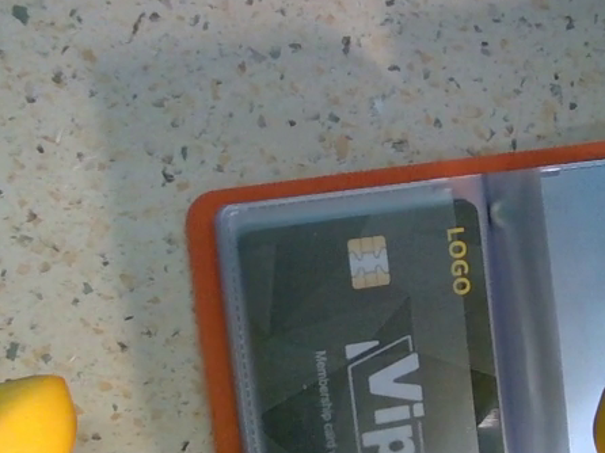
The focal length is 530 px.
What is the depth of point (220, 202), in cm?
12.1
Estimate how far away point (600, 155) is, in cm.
12.8
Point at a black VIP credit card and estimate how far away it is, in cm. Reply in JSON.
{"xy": [372, 379], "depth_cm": 11.7}
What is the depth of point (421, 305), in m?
0.118
